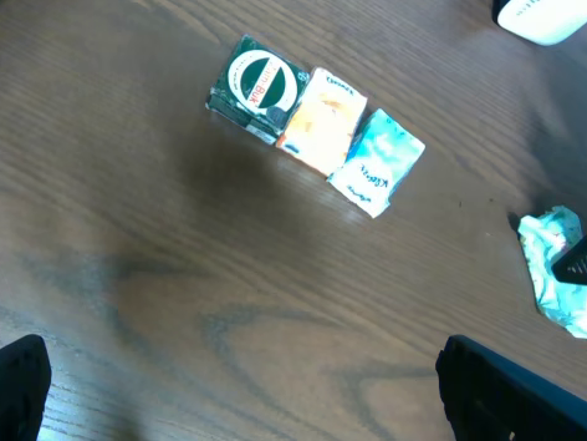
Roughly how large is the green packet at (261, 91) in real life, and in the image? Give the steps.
True size ≈ 5.9 cm
Opposite edges: (224, 69), (292, 109)
Apparent size = √((292 − 224)² + (109 − 69)²) = 79 px
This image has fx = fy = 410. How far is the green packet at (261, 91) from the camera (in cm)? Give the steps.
Distance = focal length × true size / apparent size = 410 × 5.9 / 79 = 30.6 cm
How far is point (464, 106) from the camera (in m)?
0.403
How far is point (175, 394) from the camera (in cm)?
26.1
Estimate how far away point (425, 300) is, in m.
0.335
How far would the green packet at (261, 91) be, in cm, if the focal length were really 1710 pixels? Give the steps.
Distance = focal length × true size / apparent size = 1710 × 5.9 / 79 = 127.7 cm
